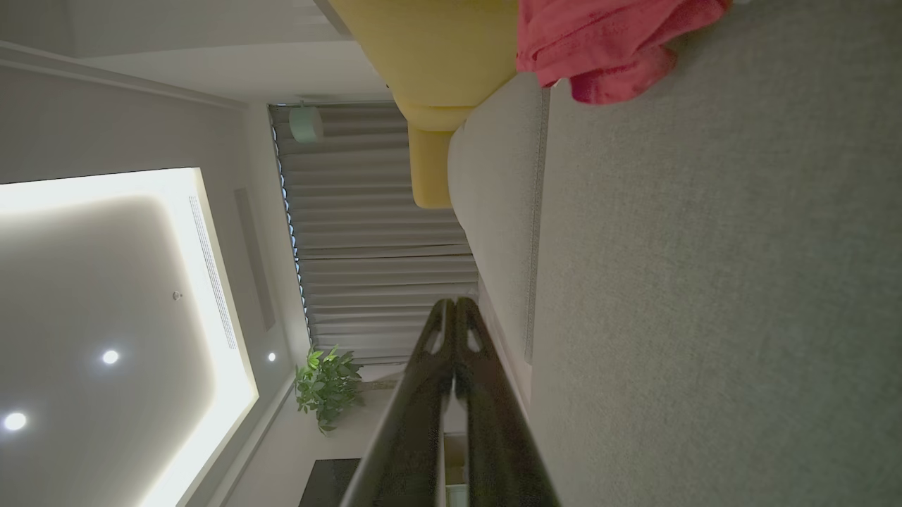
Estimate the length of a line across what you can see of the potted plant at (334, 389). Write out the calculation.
True span: about 60.0 cm
Opposite edges: (296, 392), (359, 388)
Span in the image = sqrt((359 - 296)^2 + (392 - 388)^2) = 63 px
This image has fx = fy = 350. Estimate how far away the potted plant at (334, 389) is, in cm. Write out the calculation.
Depth = focal length * true span / span in the image = 350 * 60.0 / 63 = 333.3 cm
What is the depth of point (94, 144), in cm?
176.9
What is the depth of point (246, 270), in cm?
332.1
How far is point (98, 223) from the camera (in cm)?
180.4
